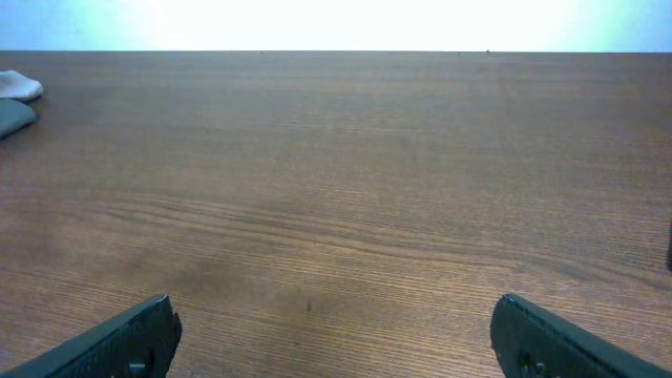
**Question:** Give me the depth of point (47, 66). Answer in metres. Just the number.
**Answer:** 0.655

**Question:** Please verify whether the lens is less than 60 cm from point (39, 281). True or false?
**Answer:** true

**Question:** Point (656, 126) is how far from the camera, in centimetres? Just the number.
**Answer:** 37.2

